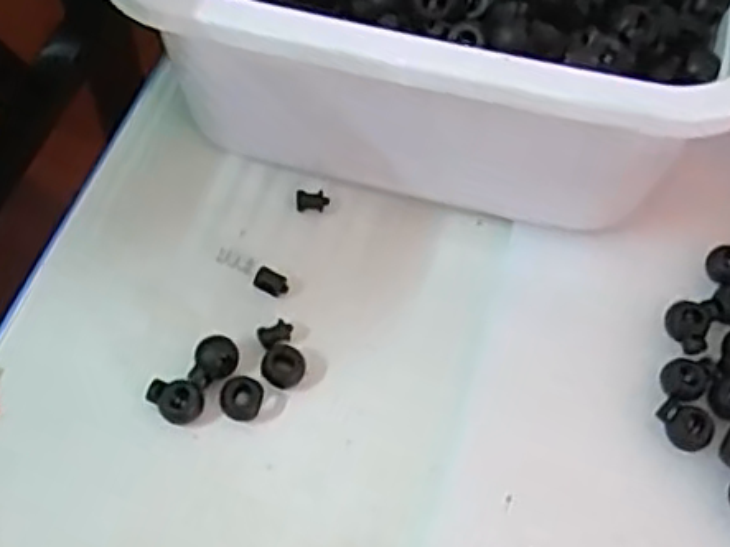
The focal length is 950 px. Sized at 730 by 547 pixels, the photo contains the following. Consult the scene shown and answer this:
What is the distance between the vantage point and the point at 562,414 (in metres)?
0.381

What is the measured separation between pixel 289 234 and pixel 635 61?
163 millimetres

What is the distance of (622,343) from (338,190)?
5.53 inches

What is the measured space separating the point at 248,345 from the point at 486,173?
122mm

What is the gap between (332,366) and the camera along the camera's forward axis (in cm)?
39.5

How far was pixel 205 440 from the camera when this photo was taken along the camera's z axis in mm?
378

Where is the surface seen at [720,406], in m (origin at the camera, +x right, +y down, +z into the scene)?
(0.142, 0.053, 0.382)

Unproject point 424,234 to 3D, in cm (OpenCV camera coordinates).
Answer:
(2.6, -1.7, 42.3)

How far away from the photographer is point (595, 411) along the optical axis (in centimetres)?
38.2

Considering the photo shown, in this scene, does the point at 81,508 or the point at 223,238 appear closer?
the point at 81,508

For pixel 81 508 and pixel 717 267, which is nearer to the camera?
pixel 81 508

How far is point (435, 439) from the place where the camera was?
1.243 ft

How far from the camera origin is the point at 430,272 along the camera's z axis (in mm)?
414

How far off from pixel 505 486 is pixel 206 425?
12.0 cm

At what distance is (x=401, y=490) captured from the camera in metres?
0.371

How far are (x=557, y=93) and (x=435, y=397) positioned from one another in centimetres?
13.2

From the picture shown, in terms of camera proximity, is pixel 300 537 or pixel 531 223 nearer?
pixel 300 537

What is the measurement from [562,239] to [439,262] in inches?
2.18

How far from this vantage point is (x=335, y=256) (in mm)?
417

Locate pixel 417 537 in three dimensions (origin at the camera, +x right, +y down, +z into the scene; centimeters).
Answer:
(2.0, 10.1, 36.3)

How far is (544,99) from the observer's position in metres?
0.337
